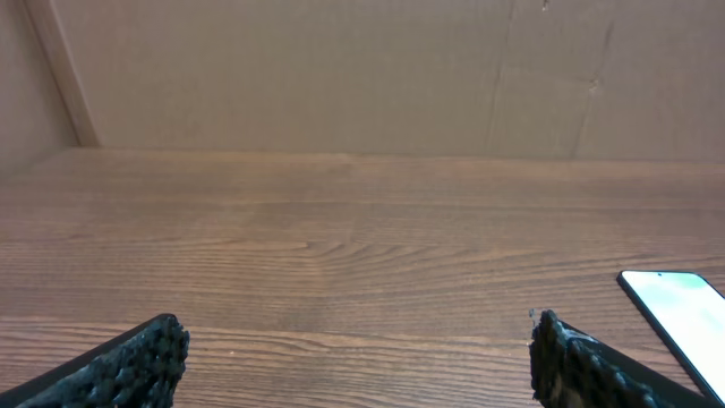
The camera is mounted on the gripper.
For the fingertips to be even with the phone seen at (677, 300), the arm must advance 0.18 m.
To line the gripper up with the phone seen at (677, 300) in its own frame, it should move 0.28 m right and 0.15 m down.
